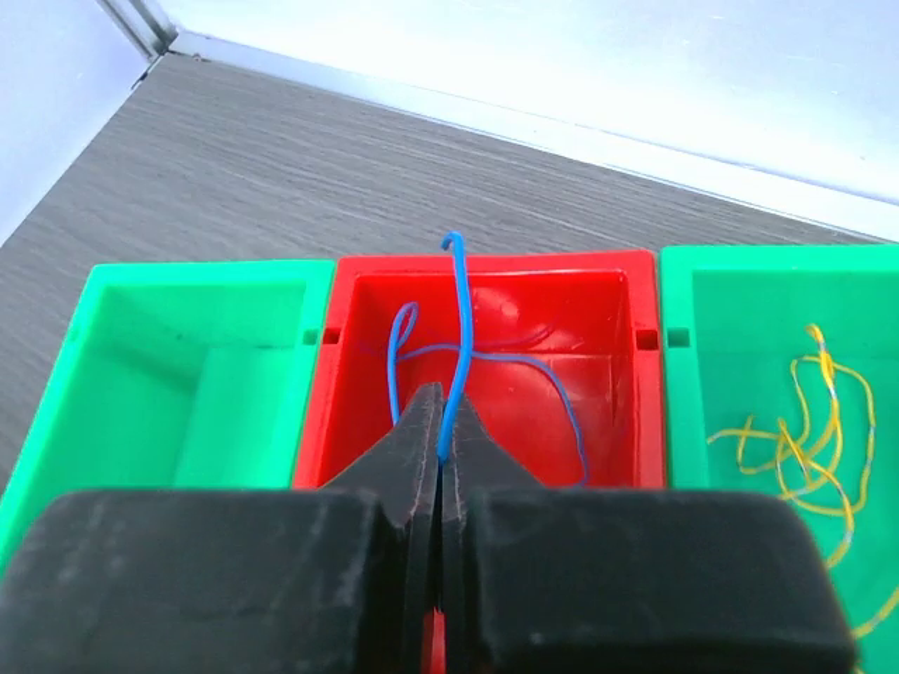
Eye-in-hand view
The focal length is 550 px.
sideways offset of the green bin at (x=179, y=382) from fingertips	left by 5.5 inches
depth of the green bin at (x=179, y=382)	11.2 inches
